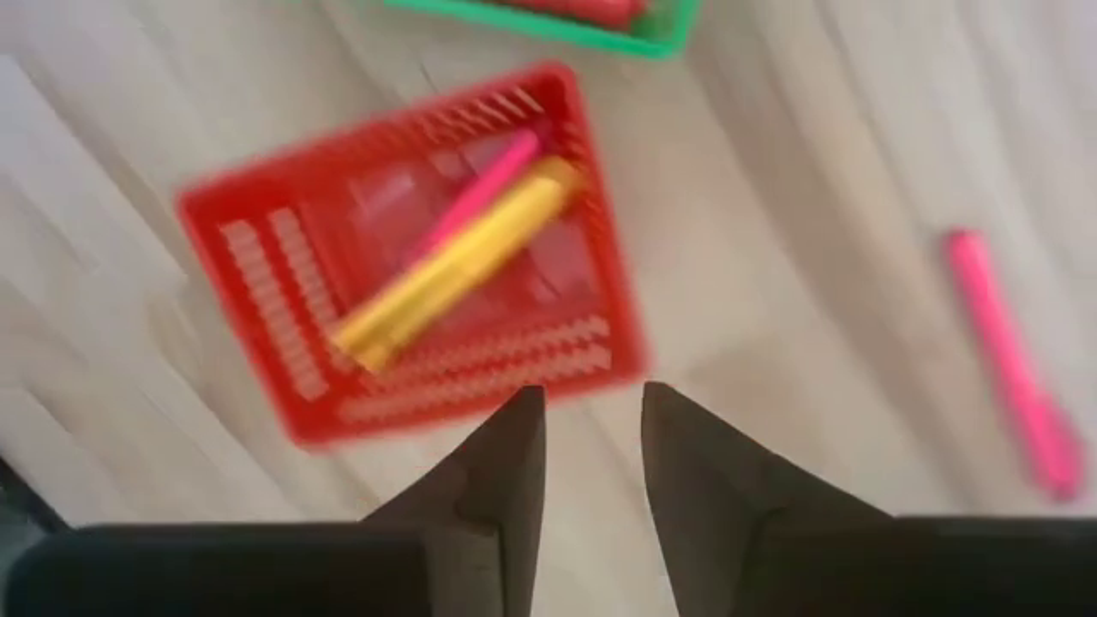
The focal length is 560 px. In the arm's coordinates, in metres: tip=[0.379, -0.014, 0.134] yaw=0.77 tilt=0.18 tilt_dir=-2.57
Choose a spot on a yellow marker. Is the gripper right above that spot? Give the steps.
Yellow marker: pixel (455, 257)
Going straight down, the gripper lands at: (618, 284)
Error right in the image ≈ -0.071 m
Error up in the image ≈ -0.001 m
Image right, in the arm's axes = (cos(yaw), sin(yaw)) = (cos(0.77), sin(0.77)) = (0.718, 0.696)
Image up, in the arm's axes = (-sin(yaw), cos(yaw)) = (-0.696, 0.718)
Move = error right · image right + error up · image up = -0.071 · (0.718, 0.696) + (-0.001) · (-0.696, 0.718) = (-0.050, -0.050) m
Goal = tip + move = (0.379, -0.014) + (-0.050, -0.050) = (0.329, -0.064) m
Length of the move = √((-0.050)² + (-0.050)²) = 0.071 m
Lined up (within 0.02 m)? 0.071 ≥ 0.02, so no
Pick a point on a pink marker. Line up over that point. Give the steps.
Pink marker: pixel (489, 179)
Going straight down, the gripper lands at: (618, 284)
Error right in the image ≈ -0.054 m
Error up in the image ≈ 0.032 m
Image right, in the arm's axes = (cos(yaw), sin(yaw)) = (cos(0.77), sin(0.77)) = (0.718, 0.696)
Image up, in the arm's axes = (-sin(yaw), cos(yaw)) = (-0.696, 0.718)
Move = error right · image right + error up · image up = -0.054 · (0.718, 0.696) + 0.032 · (-0.696, 0.718) = (-0.061, -0.015) m
Goal = tip + move = (0.379, -0.014) + (-0.061, -0.015) = (0.318, -0.029) m
Length of the move = √((-0.061)² + (-0.015)²) = 0.063 m
Lined up already (within 0.02 m)? 0.063 ≥ 0.02, so no
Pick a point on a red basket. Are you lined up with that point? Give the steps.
Red basket: pixel (413, 257)
Going straight down, the gripper lands at: (618, 284)
Error right in the image ≈ -0.093 m
Error up in the image ≈ -0.004 m
Image right, in the arm's axes = (cos(yaw), sin(yaw)) = (cos(0.77), sin(0.77)) = (0.718, 0.696)
Image up, in the arm's axes = (-sin(yaw), cos(yaw)) = (-0.696, 0.718)
Move = error right · image right + error up · image up = -0.093 · (0.718, 0.696) + (-0.004) · (-0.696, 0.718) = (-0.064, -0.068) m
Goal = tip + move = (0.379, -0.014) + (-0.064, -0.068) = (0.315, -0.082) m
Length of the move = √((-0.064)² + (-0.068)²) = 0.093 m
Lined up (within 0.02 m)? 0.093 ≥ 0.02, so no
